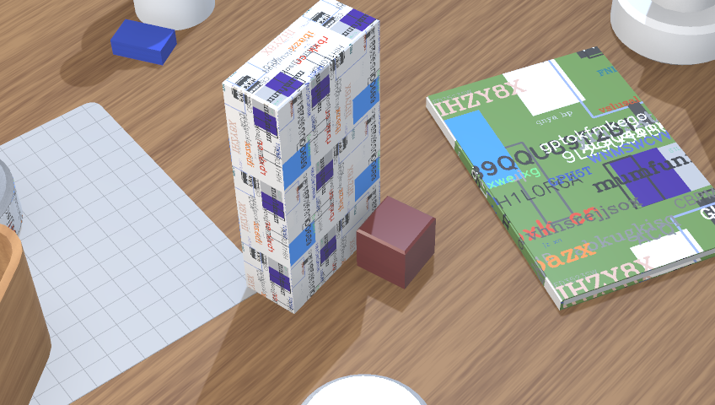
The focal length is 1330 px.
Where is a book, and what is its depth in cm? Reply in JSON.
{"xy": [580, 175], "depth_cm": 85.7}
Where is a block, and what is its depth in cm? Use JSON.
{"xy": [143, 41], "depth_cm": 94.8}
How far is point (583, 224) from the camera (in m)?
0.828
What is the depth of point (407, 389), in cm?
61.1
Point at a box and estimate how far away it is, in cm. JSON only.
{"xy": [305, 149], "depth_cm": 71.5}
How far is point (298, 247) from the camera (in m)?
0.759
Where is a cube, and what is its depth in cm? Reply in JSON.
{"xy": [395, 241], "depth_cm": 78.7}
